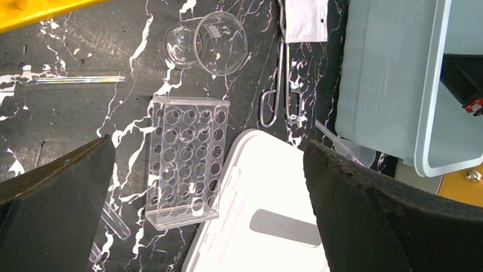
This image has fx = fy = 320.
- the teal bin at [430, 8] left-right offset from the gripper axis: right: 25.7 cm
- the teal bin at [430, 8] ahead of fingertips along the tool axis: 24.1 cm
